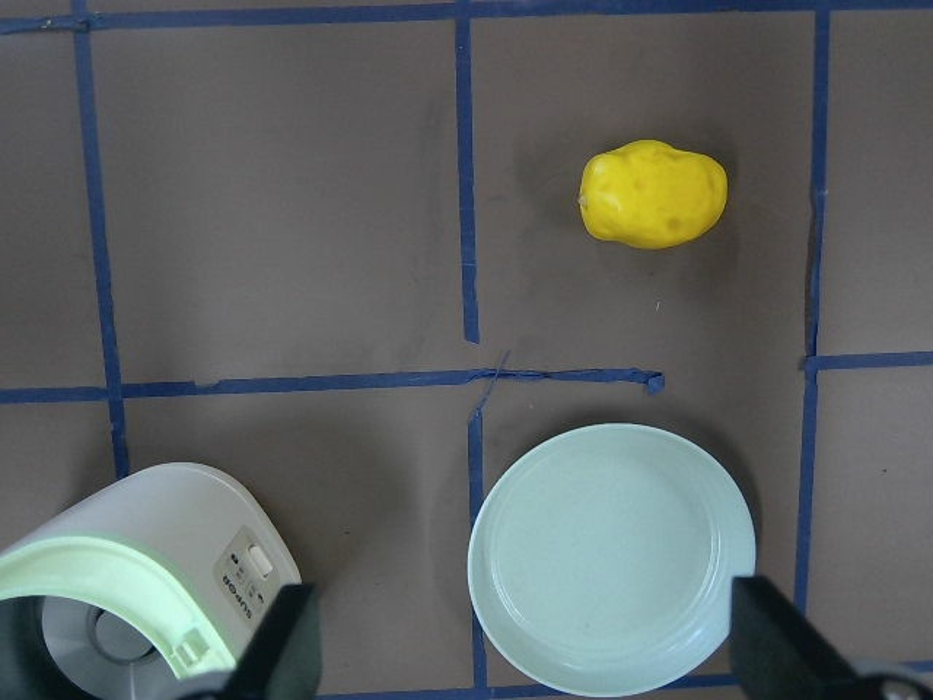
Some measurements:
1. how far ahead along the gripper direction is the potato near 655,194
That'd be 250 millimeters.
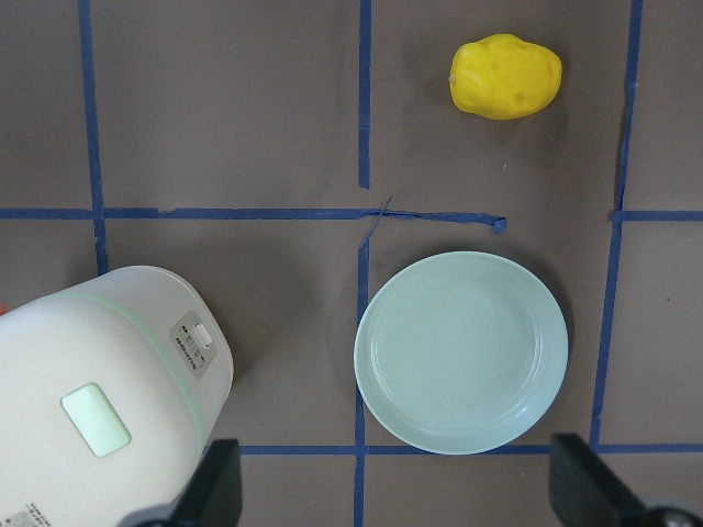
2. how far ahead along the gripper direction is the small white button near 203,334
That'd be 251 millimeters.
